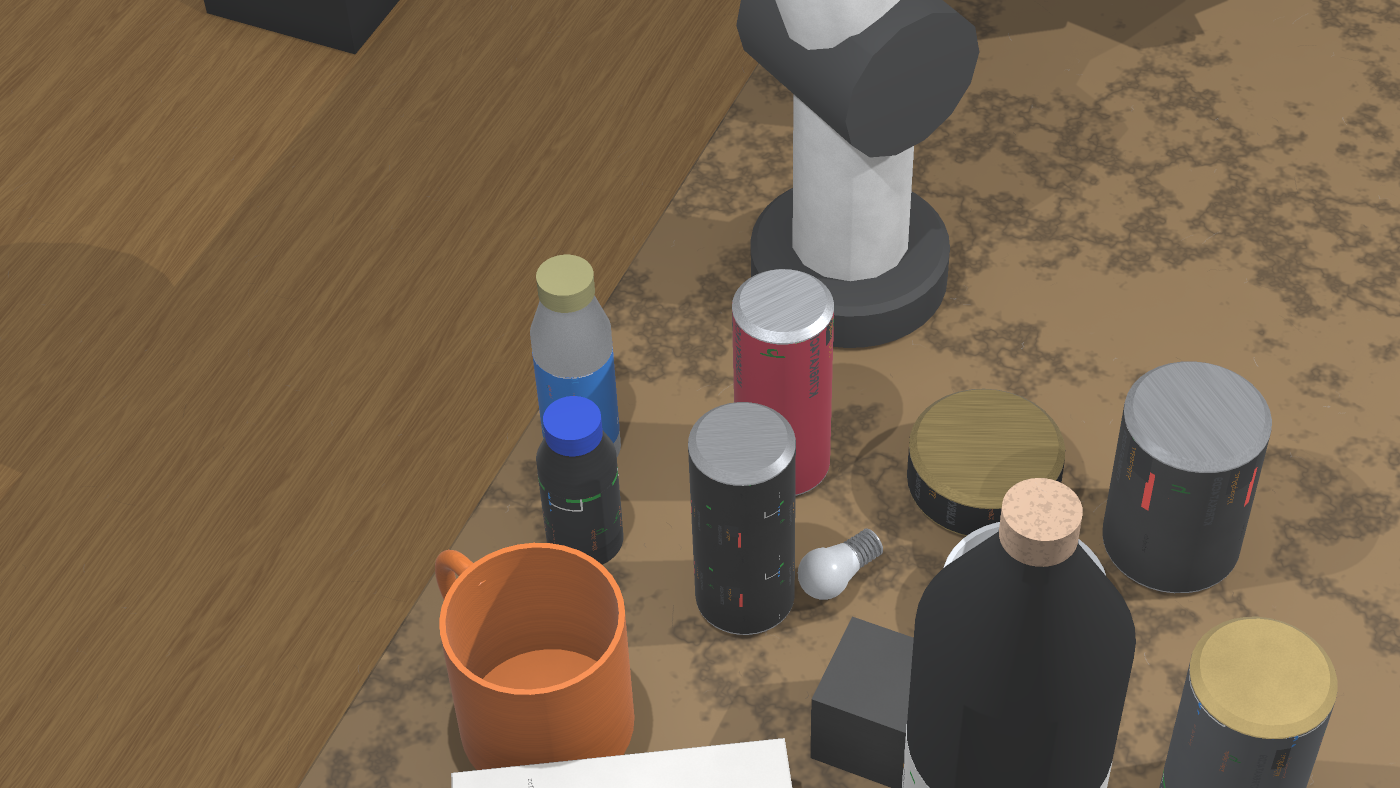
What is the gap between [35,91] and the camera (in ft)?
7.965

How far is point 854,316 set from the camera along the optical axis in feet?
4.210

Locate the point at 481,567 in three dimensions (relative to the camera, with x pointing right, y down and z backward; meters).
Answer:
(-0.108, 0.086, -1.098)

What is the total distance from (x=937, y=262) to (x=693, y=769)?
372mm

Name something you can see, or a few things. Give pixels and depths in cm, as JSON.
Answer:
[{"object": "can", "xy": [1185, 475], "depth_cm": 110.9}]

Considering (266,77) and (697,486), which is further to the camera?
(266,77)

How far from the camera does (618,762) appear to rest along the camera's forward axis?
1.083 meters

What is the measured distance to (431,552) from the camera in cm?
199.6

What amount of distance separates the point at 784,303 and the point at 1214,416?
225 millimetres

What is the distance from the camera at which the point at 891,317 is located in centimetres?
129.0

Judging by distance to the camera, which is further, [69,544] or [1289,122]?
[69,544]

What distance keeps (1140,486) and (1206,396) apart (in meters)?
0.057

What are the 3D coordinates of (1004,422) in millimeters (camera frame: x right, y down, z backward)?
(167, 16, -1222)

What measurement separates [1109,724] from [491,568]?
1.133 ft

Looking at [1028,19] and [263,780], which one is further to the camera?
[263,780]

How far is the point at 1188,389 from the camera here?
44.68 inches

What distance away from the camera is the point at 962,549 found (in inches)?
46.51

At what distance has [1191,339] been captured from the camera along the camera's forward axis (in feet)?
4.284
